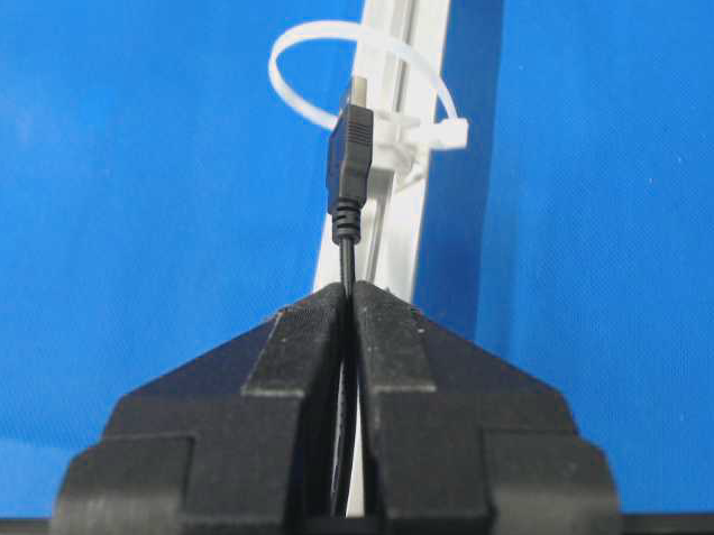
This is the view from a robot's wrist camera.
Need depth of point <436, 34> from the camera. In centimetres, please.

24.7

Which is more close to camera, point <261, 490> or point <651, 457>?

point <261, 490>

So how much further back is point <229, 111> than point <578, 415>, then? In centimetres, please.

4.3

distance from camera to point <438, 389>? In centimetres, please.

9.4

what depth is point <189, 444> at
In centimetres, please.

8.0

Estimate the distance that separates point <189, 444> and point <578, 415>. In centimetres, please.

17.2

